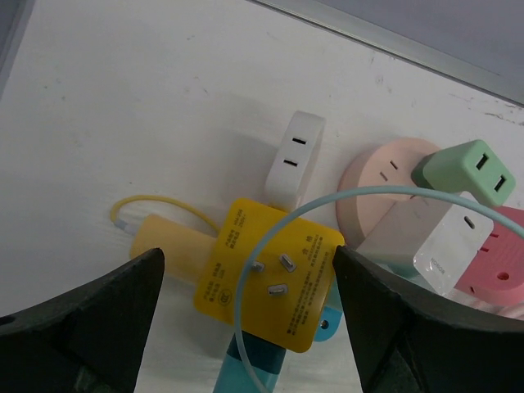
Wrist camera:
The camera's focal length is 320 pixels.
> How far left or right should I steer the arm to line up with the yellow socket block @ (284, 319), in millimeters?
16 mm right or so.
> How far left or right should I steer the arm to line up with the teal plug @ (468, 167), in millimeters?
128 mm right or so.
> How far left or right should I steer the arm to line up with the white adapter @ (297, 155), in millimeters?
23 mm right or so.
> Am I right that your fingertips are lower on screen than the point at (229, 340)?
No.
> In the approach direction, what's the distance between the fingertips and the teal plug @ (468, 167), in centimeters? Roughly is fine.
Around 6 cm to go.
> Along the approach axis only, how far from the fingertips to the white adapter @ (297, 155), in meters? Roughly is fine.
Approximately 0.04 m.
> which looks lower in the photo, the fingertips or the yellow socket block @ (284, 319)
In the photo, the yellow socket block @ (284, 319) appears lower than the fingertips.
